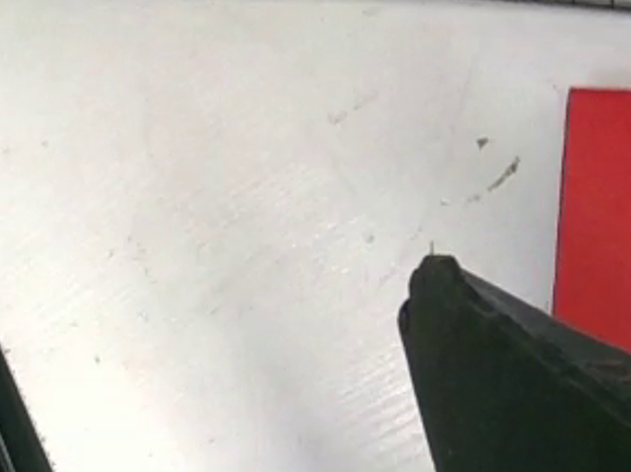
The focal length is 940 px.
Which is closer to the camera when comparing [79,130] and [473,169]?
[473,169]

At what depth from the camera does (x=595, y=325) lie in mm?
367

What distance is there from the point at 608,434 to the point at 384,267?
30.9 centimetres

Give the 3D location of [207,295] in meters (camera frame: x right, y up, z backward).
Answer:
(-0.049, -0.026, -0.415)

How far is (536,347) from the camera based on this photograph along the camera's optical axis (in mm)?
110

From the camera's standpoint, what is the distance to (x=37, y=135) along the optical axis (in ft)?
1.477

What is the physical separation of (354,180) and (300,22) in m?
0.081

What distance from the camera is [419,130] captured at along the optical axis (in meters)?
0.412

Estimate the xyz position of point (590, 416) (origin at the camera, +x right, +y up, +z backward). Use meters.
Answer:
(0.025, -0.017, -0.096)

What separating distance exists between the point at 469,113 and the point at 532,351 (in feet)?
1.012

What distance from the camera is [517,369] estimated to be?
4.45 inches

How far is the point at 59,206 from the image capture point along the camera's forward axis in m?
0.439

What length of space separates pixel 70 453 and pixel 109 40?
0.200 metres

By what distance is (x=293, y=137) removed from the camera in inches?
16.65

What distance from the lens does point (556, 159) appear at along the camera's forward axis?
1.307 feet

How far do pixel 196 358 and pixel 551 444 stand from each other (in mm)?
316

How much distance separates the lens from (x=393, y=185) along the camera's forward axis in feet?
1.341

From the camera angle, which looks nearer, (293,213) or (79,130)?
(293,213)

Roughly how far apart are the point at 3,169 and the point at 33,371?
10.3 centimetres

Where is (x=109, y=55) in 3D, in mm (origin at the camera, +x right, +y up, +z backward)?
(-102, 90, -451)
